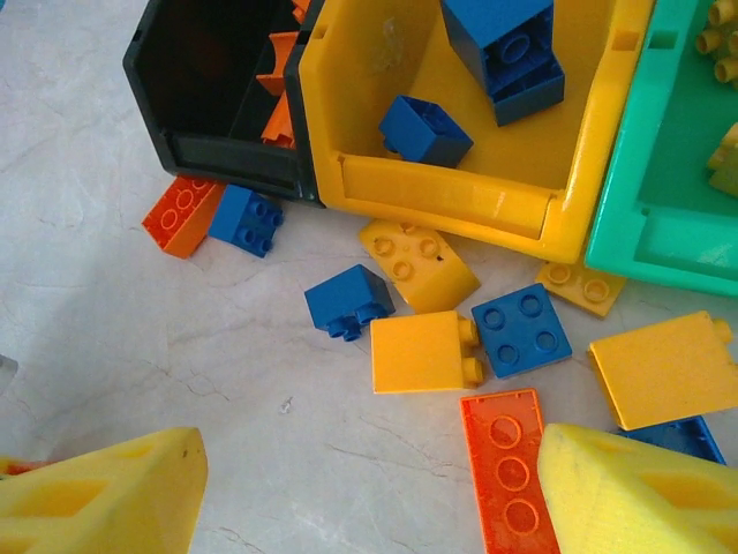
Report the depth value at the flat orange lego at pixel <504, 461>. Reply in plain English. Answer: The depth is 7.2 inches.
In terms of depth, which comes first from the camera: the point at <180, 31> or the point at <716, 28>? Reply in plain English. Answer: Pretty sure it's the point at <716, 28>.
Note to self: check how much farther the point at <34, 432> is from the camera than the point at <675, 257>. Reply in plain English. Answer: by 6.3 inches
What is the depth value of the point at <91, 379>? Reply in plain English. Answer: The depth is 12.0 inches.
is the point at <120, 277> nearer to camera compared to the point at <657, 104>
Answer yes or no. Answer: no
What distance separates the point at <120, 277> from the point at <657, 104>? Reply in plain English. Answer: Just about 12.6 inches.
